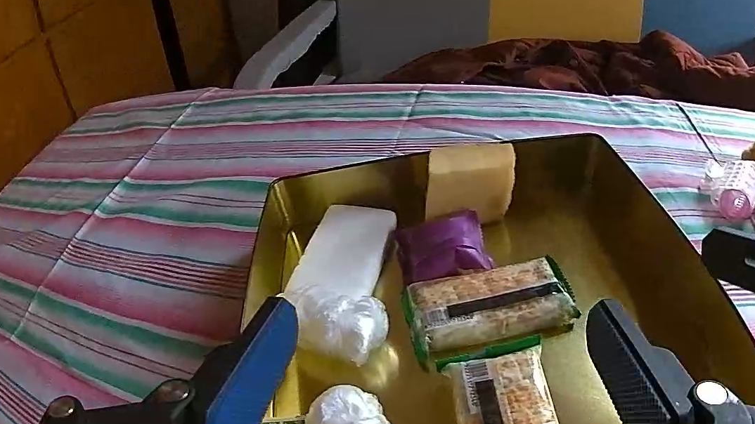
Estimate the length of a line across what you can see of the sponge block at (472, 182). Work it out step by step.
Physical size ≈ 6.6 cm
Edge pixels: (428, 179), (514, 185)
Size in pixels = √((514 − 428)² + (185 − 179)²) = 86 px
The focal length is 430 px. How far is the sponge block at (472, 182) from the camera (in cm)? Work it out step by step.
Depth = focal length × physical size ÷ size in pixels = 430 × 6.6 ÷ 86 = 33.0 cm
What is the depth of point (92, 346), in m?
0.242
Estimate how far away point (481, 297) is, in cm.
26.4
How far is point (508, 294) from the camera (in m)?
0.265
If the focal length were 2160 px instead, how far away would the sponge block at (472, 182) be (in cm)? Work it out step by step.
Depth = focal length × physical size ÷ size in pixels = 2160 × 6.6 ÷ 86 = 165.8 cm
